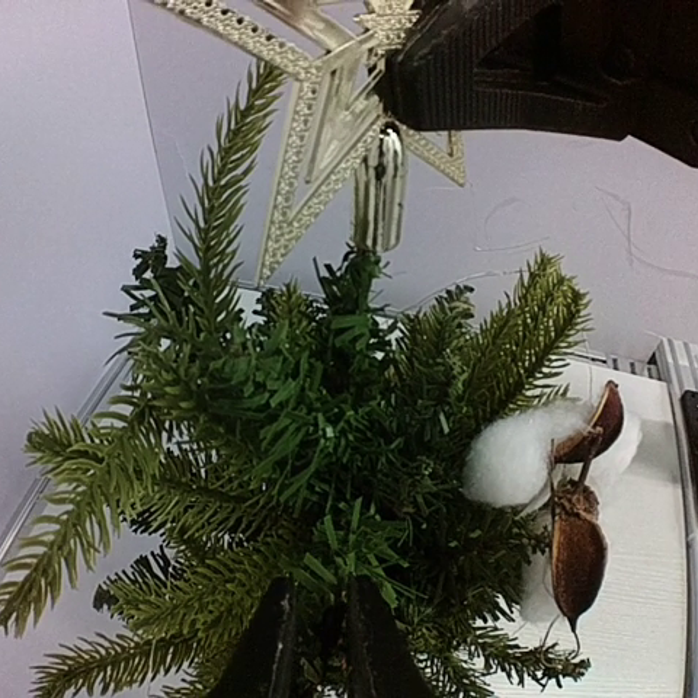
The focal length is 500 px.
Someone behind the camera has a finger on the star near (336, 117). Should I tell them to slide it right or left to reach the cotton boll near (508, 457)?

right

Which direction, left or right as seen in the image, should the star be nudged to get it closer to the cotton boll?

right

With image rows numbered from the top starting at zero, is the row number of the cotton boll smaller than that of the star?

no

